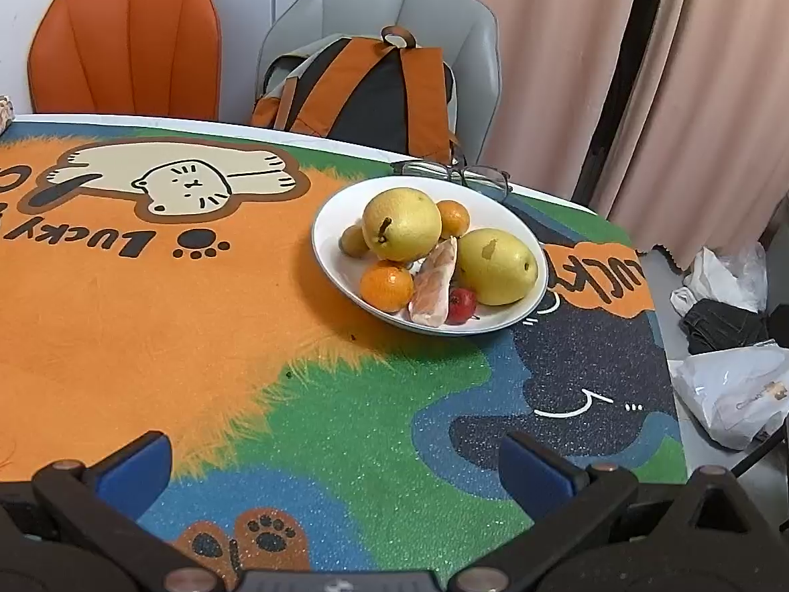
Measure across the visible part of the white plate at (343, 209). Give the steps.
Actual size ≈ 20.5 cm
Opposite edges: (313, 224), (546, 287)
Size in the image = √((546 − 313)² + (287 − 224)²) = 241 px
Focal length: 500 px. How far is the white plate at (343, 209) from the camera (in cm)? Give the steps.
Depth = focal length × actual size ÷ size in the image = 500 × 20.5 ÷ 241 = 42.5 cm
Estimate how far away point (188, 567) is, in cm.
6.3
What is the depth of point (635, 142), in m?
1.38
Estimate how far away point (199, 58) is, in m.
1.00
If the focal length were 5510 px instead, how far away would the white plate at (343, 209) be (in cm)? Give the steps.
Depth = focal length × actual size ÷ size in the image = 5510 × 20.5 ÷ 241 = 468.7 cm
